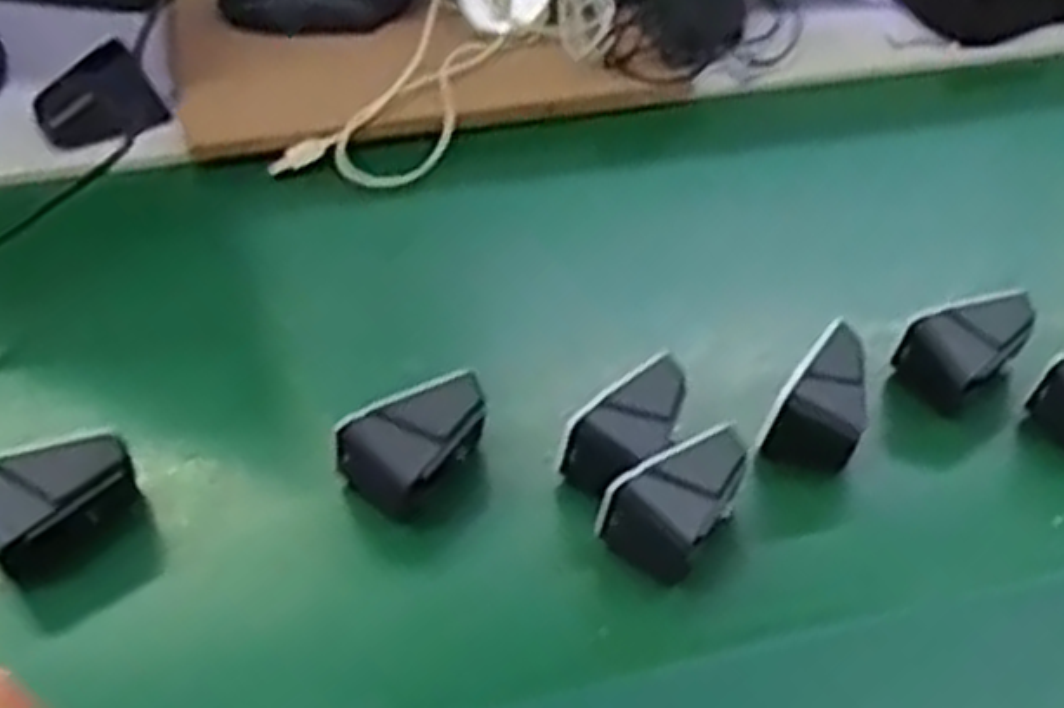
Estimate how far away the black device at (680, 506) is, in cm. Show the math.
Edges: (731, 425), (629, 565)
True size: about 7.5 cm
Apparent size = sqrt((731 - 629)^2 + (565 - 425)^2) = 173 px
Focal length: about 1280 px
Depth = focal length * true size / apparent size = 1280 * 7.5 / 173 = 55.5 cm
